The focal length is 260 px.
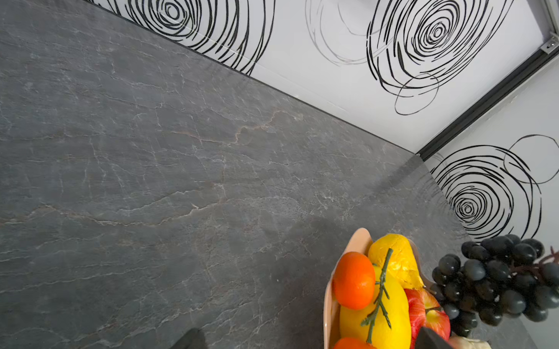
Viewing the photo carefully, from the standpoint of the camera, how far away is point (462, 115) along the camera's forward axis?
2.358ft

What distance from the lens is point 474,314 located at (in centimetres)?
23.1

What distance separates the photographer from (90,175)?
0.235 metres

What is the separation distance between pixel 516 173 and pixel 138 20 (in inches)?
34.23

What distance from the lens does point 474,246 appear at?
23.6 cm

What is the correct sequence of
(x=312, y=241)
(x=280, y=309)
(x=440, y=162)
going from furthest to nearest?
1. (x=440, y=162)
2. (x=312, y=241)
3. (x=280, y=309)

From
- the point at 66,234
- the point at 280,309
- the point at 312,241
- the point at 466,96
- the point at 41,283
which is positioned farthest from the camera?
the point at 466,96

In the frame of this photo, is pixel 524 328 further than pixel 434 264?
Yes

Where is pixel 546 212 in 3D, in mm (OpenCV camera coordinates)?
(641, 84, 533)

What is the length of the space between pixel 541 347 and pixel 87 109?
911mm

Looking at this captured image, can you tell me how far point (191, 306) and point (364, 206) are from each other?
1.019 ft

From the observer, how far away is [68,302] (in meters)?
0.177

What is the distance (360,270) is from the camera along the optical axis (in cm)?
19.2

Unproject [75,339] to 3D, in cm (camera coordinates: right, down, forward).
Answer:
(-12.3, 9.4, 16.7)

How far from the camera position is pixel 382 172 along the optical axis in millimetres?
547

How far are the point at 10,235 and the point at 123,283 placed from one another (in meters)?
0.070

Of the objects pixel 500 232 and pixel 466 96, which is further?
pixel 466 96

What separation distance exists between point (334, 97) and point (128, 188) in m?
0.474

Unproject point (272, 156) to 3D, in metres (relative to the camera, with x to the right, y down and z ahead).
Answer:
(-0.008, -0.022, 0.374)

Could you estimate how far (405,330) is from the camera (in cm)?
19.8

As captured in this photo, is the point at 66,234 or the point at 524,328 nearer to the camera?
the point at 66,234

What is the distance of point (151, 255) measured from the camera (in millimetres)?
217

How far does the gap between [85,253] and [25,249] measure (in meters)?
0.030
